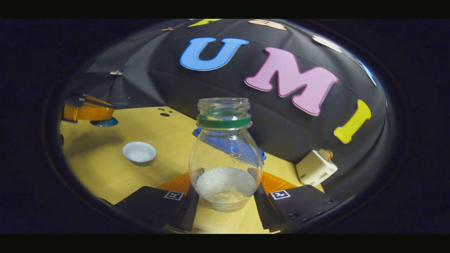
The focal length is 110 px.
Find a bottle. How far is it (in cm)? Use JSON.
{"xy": [225, 161], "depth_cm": 7.9}
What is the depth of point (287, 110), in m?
0.42
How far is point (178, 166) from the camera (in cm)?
24.8
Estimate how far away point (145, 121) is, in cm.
36.8
